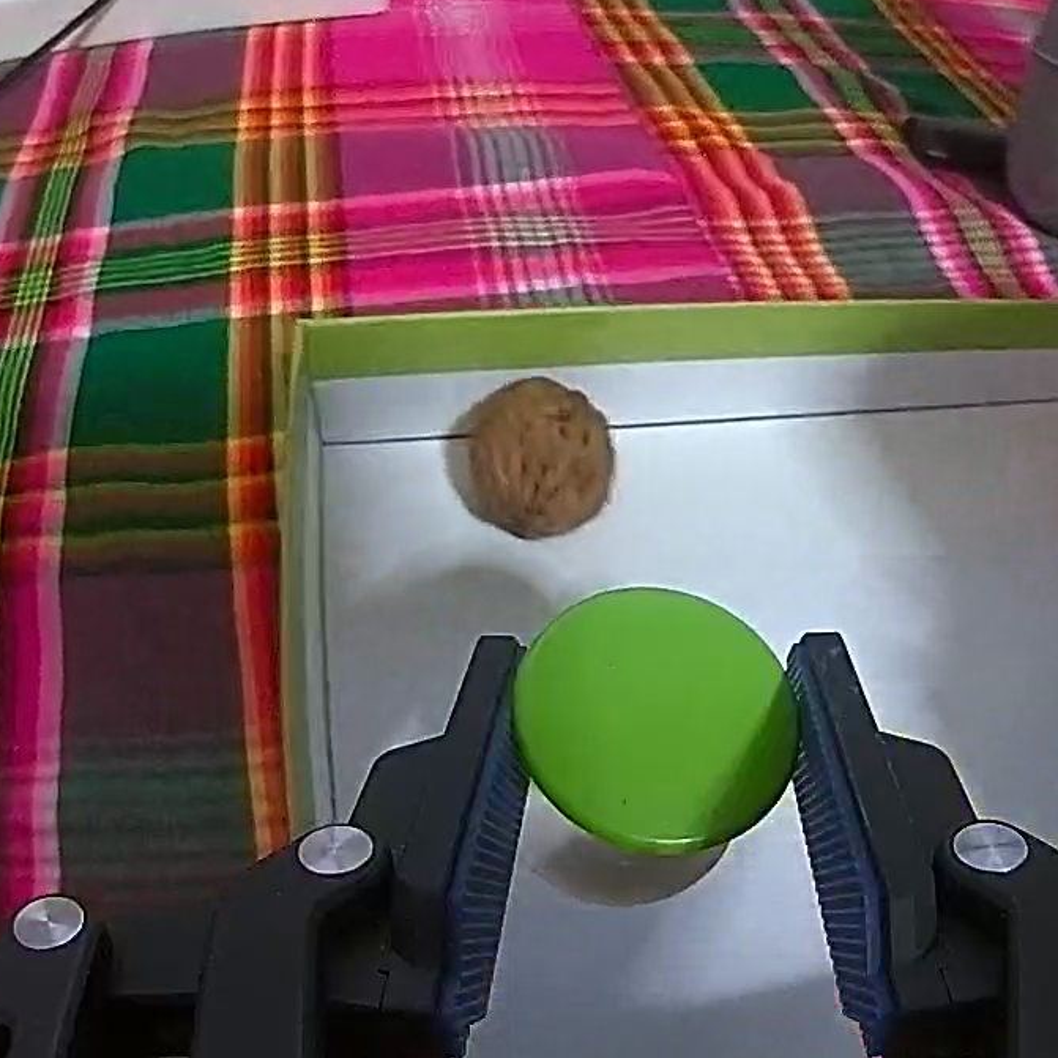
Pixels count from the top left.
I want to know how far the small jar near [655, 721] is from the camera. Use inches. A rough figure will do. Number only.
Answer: 4
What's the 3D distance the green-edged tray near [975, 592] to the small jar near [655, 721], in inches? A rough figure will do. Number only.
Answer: 5
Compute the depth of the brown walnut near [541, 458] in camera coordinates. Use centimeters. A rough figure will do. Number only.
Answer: 17
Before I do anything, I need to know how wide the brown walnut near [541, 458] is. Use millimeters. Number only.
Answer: 26
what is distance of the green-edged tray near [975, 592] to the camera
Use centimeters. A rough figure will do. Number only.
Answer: 20
